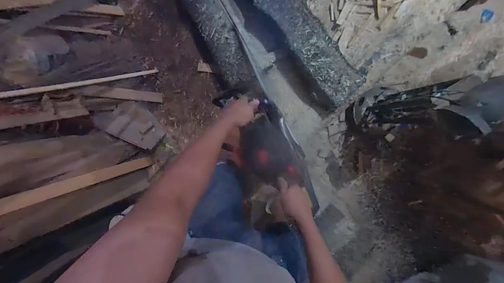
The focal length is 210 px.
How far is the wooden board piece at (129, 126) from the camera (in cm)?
116.8
